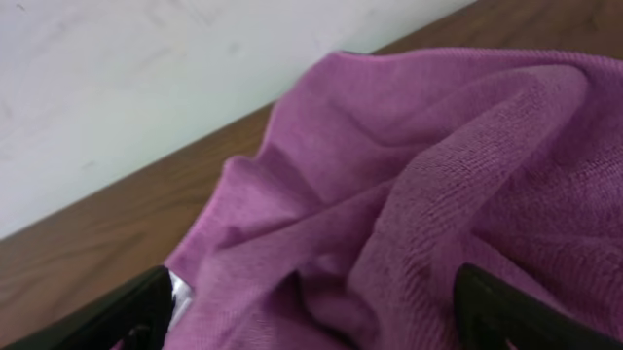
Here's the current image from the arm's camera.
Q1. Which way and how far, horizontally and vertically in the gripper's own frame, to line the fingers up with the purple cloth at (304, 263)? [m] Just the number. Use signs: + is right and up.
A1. (-0.002, -0.027)

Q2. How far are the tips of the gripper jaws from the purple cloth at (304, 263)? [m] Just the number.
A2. 0.050

